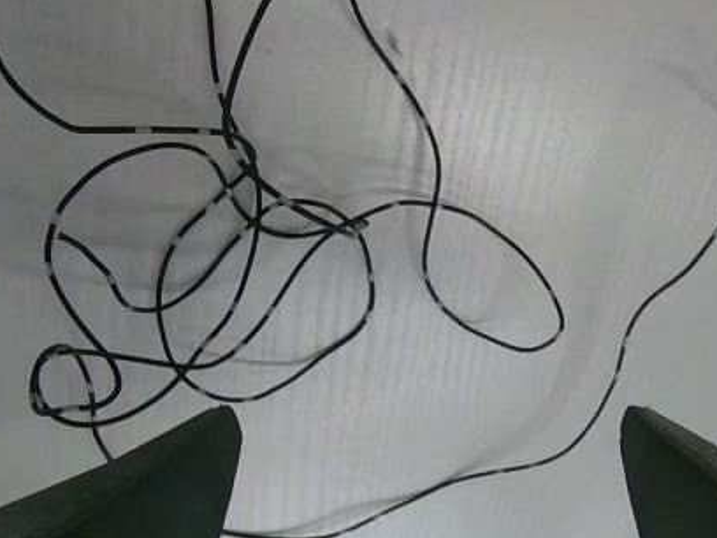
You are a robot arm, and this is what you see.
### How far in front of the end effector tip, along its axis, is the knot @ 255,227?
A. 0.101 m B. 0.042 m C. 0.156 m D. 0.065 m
D

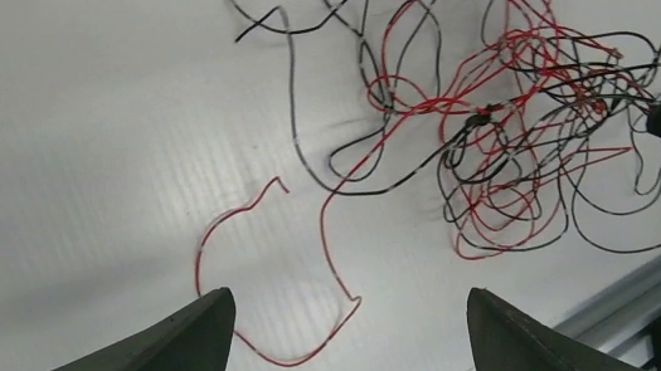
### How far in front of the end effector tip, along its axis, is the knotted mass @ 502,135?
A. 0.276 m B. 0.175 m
B

